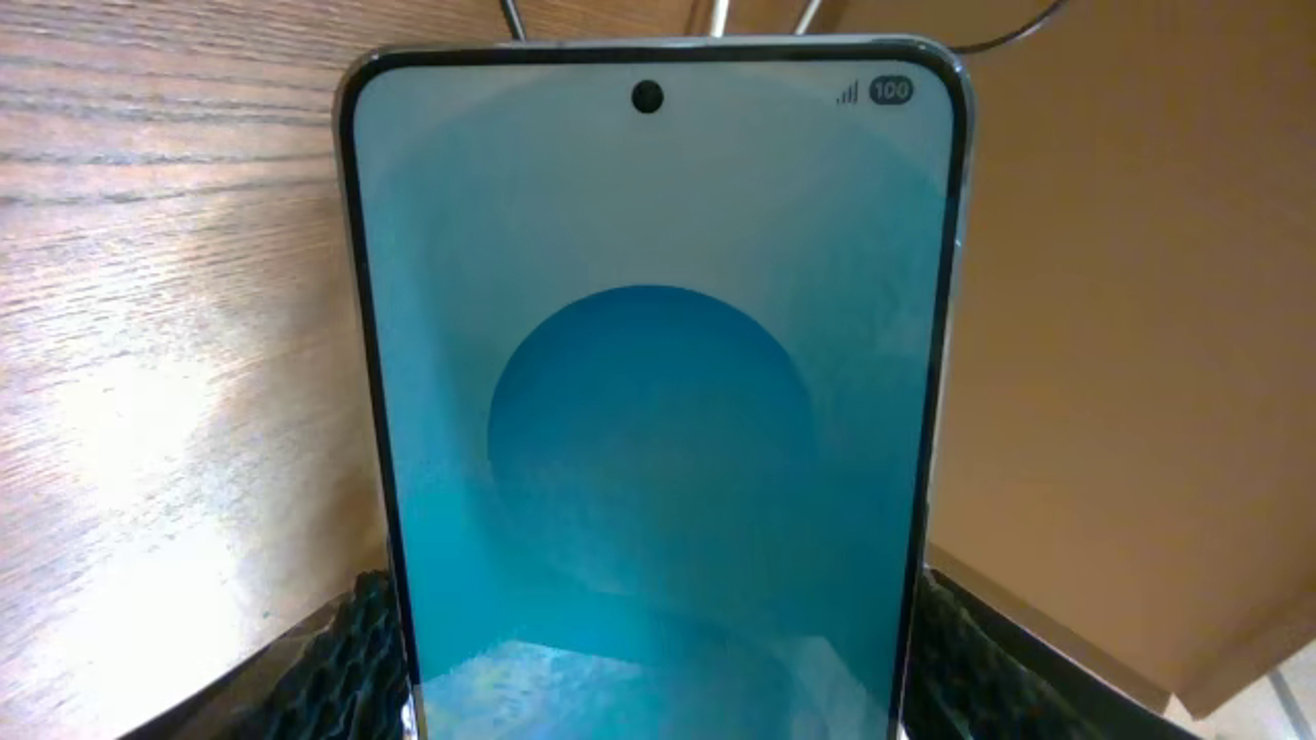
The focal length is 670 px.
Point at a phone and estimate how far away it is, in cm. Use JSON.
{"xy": [654, 212], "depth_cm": 7.8}
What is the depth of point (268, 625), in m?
0.337
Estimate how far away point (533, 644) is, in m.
0.093
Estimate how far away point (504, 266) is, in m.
0.080
